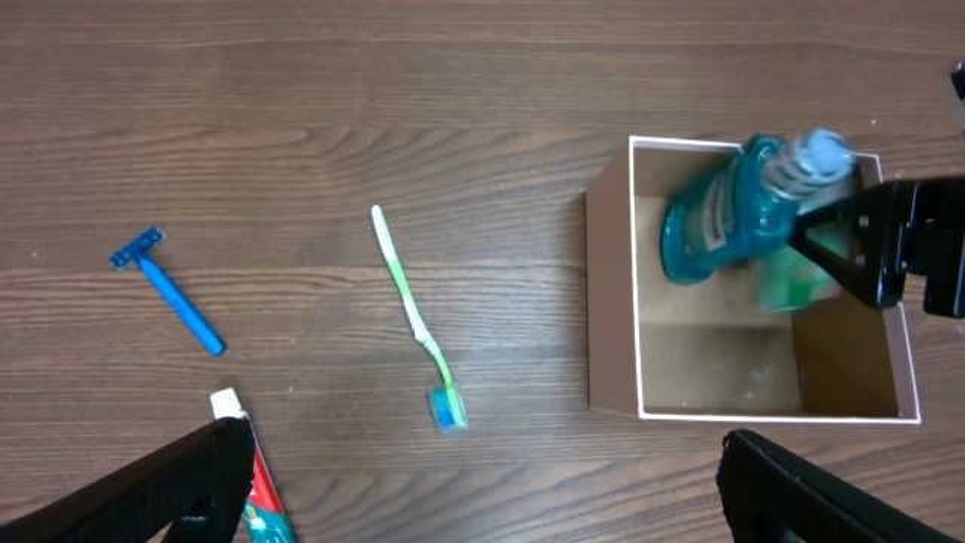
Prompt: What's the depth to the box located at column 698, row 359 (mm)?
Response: Approximately 406 millimetres.

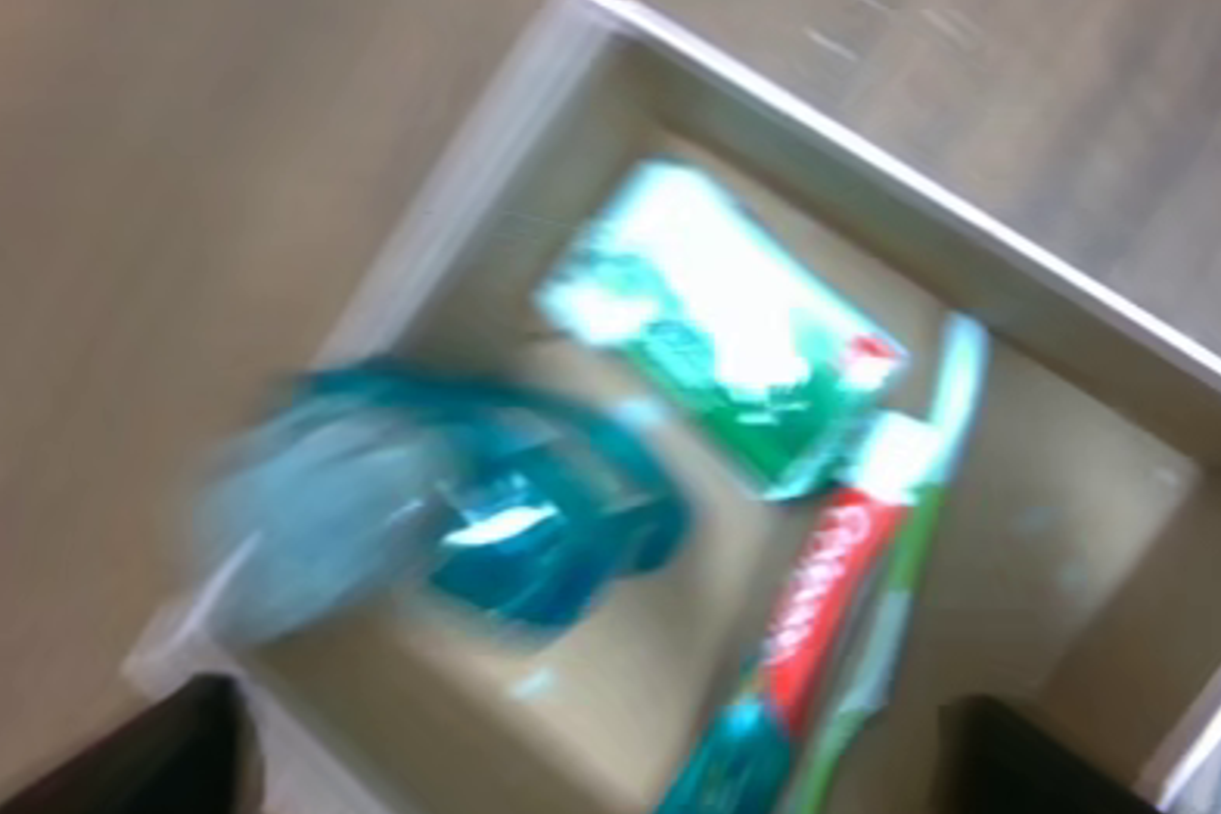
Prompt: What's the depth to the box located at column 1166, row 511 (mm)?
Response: Approximately 272 millimetres.

